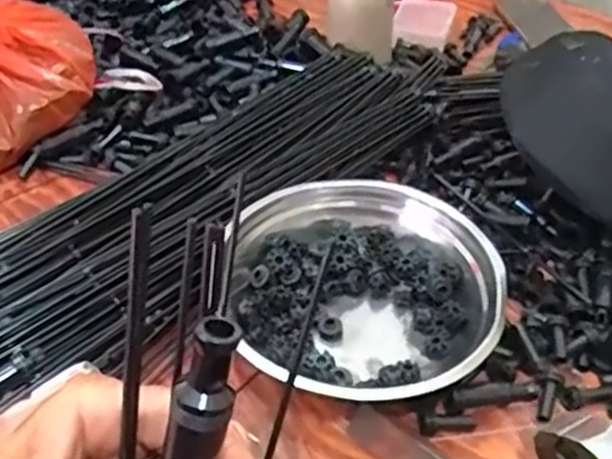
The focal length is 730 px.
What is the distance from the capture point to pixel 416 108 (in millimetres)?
740

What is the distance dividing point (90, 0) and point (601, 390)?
83.6 centimetres

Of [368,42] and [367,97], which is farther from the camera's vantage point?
[368,42]

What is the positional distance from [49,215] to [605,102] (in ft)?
1.649

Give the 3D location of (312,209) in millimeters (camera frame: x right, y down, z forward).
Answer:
(5, -17, 629)

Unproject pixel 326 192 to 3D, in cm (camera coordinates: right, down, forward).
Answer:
(1.7, -3.2, 63.4)

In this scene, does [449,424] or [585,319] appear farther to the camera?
[585,319]

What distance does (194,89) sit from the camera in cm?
81.9

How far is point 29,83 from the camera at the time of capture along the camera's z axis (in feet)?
2.458

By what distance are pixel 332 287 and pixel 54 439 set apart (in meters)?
0.382

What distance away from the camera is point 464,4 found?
42.59 inches

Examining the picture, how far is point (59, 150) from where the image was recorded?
0.762 meters

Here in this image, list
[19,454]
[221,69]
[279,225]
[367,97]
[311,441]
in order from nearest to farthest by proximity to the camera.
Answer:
[19,454]
[311,441]
[279,225]
[367,97]
[221,69]

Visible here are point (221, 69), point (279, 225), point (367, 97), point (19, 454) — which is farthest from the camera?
point (221, 69)

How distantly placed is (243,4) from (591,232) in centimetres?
62.4

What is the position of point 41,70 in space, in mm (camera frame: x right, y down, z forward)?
(-277, -166, 758)

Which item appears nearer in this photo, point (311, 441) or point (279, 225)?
point (311, 441)

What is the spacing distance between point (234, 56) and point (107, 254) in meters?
0.373

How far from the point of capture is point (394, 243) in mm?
635

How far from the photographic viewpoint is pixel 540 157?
64.1 centimetres

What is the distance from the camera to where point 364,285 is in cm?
61.9

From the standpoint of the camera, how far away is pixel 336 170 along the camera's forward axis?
0.701 m

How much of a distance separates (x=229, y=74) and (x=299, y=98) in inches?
5.18
